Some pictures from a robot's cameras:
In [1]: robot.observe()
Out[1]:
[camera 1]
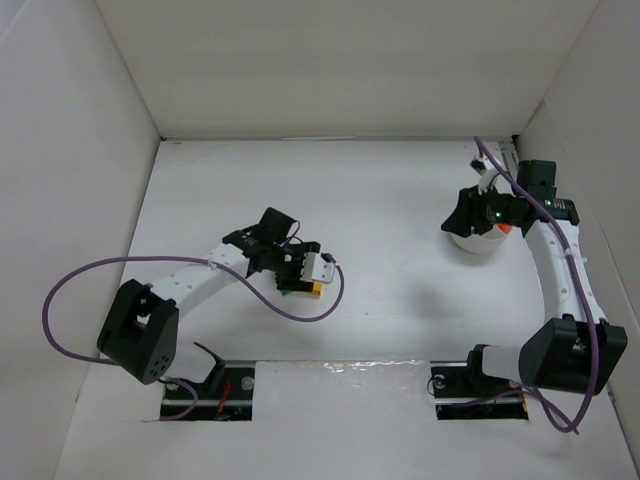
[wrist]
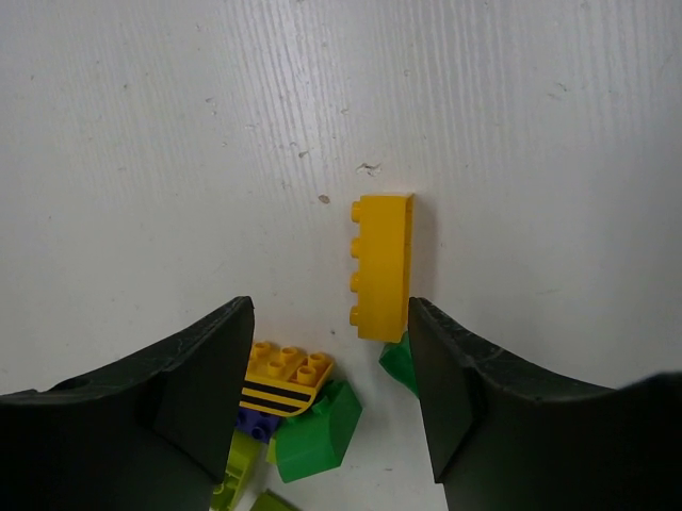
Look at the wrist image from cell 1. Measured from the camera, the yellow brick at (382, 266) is 18 centimeters away.
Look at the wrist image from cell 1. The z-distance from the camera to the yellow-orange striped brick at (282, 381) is 20 centimeters.
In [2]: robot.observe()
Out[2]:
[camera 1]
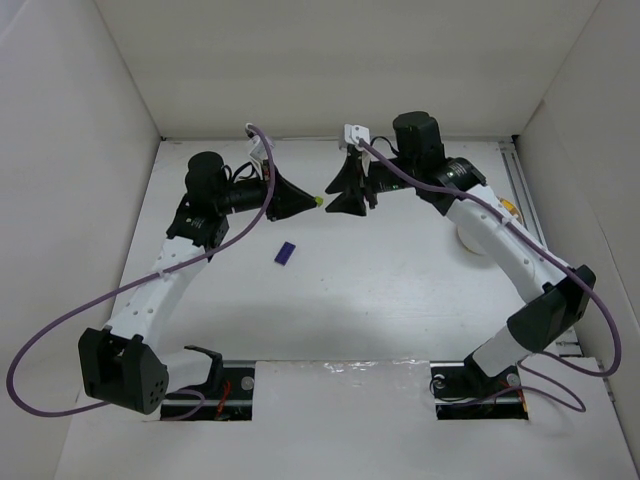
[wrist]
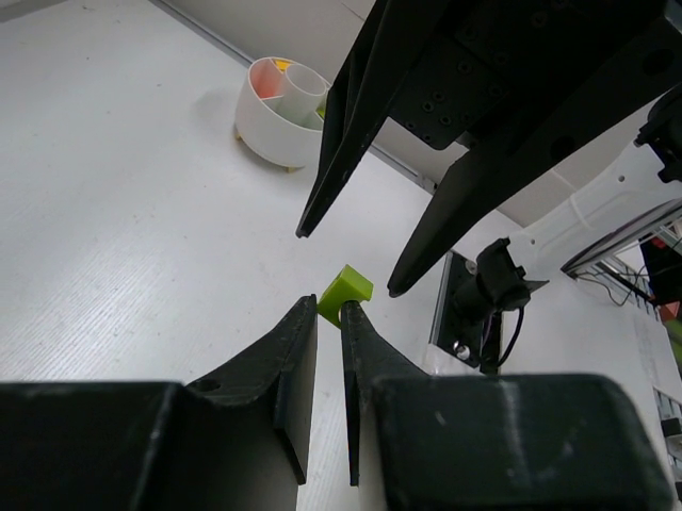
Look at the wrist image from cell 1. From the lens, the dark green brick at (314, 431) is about 19 centimeters away.
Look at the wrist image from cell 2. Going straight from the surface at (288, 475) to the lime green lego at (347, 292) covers 7 centimeters.
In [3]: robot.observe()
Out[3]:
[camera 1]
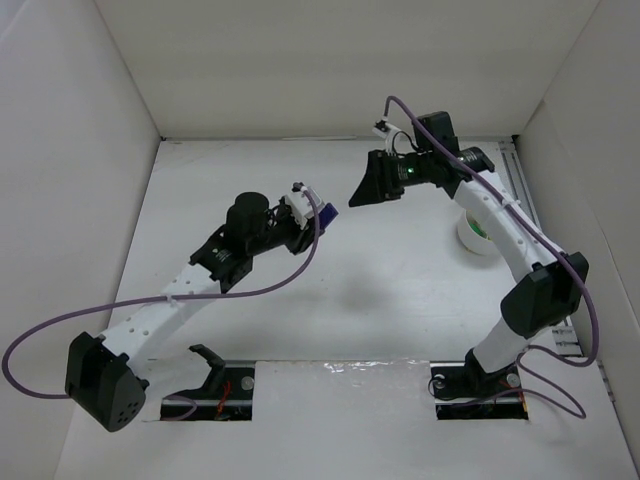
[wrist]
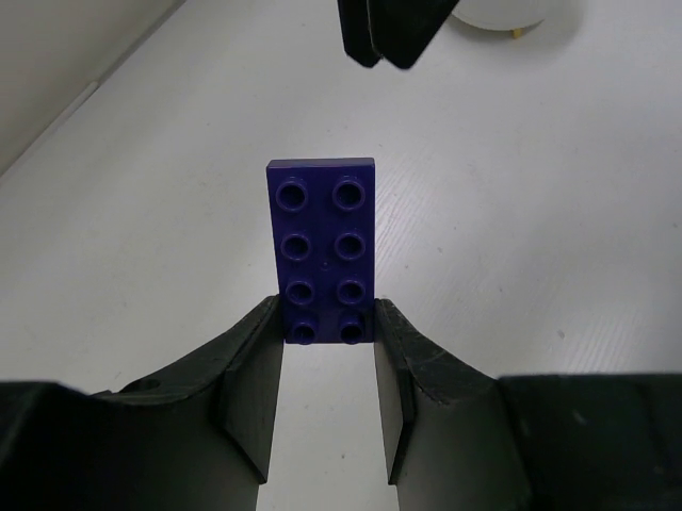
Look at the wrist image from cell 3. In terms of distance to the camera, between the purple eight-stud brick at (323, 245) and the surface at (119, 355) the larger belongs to the surface at (119, 355).
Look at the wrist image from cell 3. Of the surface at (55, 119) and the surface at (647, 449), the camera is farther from the surface at (55, 119).
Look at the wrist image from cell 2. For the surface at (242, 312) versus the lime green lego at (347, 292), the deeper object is the surface at (242, 312).
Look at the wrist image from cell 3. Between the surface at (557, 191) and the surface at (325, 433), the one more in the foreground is the surface at (325, 433).
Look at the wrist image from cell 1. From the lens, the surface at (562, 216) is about 18 centimeters away.
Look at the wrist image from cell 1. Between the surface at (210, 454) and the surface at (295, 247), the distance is 13 centimeters.
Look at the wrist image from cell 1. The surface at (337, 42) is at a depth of 19 centimeters.
